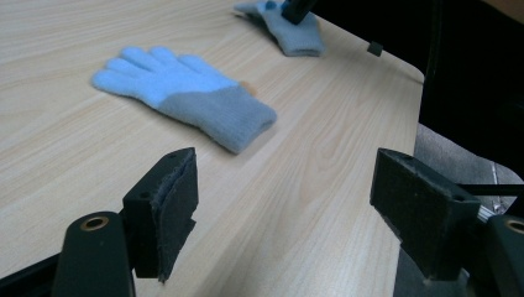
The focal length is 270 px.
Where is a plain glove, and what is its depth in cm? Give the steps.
Location: (185, 93)
Edges: (116, 58), (266, 129)
Span in pixels = √((266 - 116)² + (129 - 58)²) = 166 px
Real span ≈ 13.2 cm
Distance = focal length × real span / span in pixels = 270 × 13.2 / 166 = 21.5 cm
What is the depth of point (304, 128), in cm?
23.0
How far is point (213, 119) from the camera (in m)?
0.18
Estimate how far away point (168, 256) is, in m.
0.07
